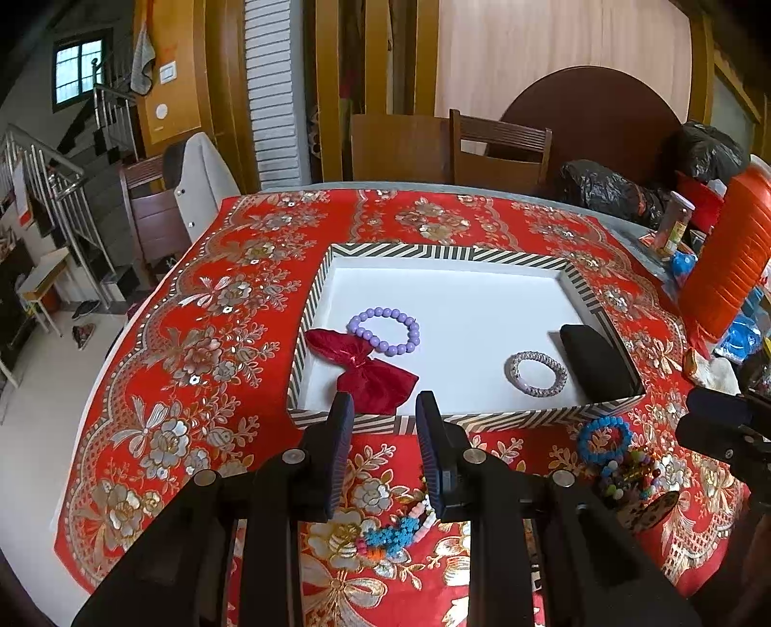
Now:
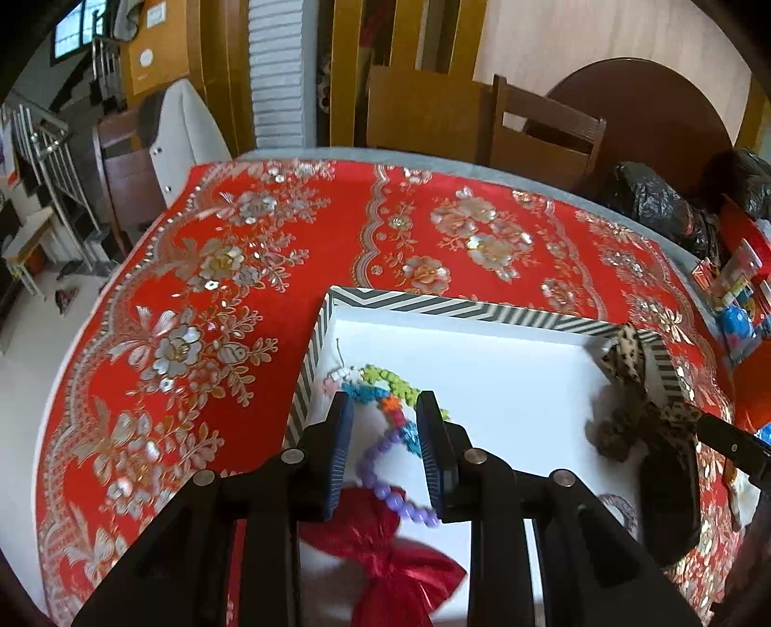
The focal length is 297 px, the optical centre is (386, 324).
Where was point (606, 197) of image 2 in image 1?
[559, 195]
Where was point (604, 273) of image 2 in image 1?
[531, 238]
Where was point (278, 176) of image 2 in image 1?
[290, 202]
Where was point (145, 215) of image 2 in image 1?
[171, 248]
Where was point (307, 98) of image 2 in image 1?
[301, 145]
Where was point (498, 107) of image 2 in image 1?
[455, 136]
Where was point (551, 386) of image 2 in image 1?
[474, 292]
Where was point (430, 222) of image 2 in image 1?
[395, 220]
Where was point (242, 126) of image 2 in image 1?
[248, 172]
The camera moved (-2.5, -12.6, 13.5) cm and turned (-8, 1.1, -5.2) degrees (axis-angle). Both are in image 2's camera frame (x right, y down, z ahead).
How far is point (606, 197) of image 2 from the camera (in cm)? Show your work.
Match in image 1: (559, 195)
Lens distortion: too large to triangulate
Depth ≈ 61.7 cm
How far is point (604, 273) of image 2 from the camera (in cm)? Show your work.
Match in image 1: (531, 238)
Lens distortion: too large to triangulate
Depth ≈ 31.2 cm
